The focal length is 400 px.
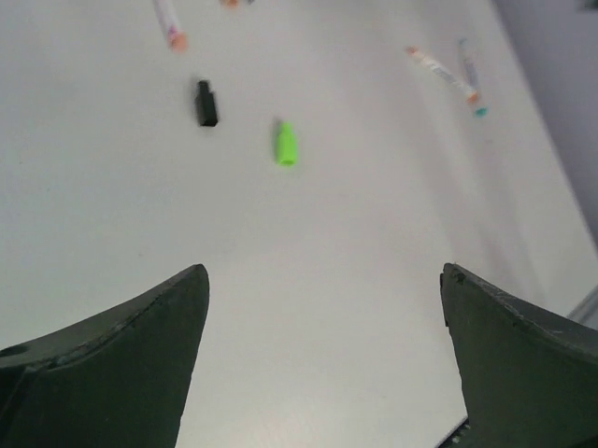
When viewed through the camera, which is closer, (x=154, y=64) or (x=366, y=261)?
(x=154, y=64)

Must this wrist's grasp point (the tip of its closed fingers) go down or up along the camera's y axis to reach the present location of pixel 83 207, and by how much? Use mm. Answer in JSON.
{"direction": "up", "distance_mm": 28}

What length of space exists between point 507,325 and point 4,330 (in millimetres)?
239

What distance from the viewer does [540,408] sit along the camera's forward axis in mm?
76

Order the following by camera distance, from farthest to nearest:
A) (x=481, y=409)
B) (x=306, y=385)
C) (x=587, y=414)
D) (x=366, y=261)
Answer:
(x=366, y=261) > (x=306, y=385) > (x=481, y=409) > (x=587, y=414)

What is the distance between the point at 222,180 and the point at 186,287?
0.180 m

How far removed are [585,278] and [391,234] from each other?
36.4 centimetres

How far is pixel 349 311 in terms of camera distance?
12.80 inches

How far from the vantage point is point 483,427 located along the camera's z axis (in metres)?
0.105

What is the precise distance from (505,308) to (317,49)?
34.6 centimetres

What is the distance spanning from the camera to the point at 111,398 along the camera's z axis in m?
0.085

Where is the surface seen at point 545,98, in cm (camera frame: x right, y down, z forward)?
(40.4, -20.7, 62.7)

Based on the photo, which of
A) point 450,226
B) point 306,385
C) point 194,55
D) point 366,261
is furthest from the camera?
point 450,226

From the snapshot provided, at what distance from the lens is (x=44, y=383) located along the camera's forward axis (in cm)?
6.6

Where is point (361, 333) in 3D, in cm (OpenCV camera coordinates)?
(5.1, 9.0, 32.5)

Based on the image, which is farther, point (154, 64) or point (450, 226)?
point (450, 226)

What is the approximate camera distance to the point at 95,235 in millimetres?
250

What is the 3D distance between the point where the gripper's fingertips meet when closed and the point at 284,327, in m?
0.156

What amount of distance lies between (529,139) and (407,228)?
1.013ft

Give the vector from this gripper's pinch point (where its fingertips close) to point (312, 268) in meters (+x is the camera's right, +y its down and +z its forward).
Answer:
(0.001, 0.017, 0.169)

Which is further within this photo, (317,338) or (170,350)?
(317,338)

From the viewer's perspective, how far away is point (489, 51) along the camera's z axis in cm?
55.9

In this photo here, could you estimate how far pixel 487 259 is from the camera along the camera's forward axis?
43.2 cm

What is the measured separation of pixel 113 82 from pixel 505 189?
443mm

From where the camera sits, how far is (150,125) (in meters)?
0.285

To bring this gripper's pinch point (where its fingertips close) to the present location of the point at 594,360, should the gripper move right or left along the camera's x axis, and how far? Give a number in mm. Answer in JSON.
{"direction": "right", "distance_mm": 38}

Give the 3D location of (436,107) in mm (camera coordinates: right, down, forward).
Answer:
(161, -136, 458)
